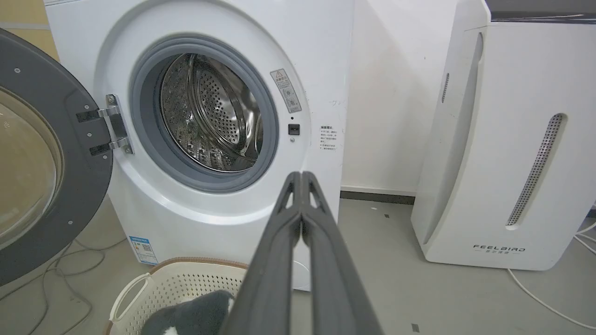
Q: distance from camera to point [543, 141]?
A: 48 cm
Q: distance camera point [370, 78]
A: 82 cm
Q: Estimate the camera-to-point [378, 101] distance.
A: 85 cm
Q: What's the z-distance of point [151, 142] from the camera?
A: 52 cm
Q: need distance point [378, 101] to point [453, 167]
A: 36 cm
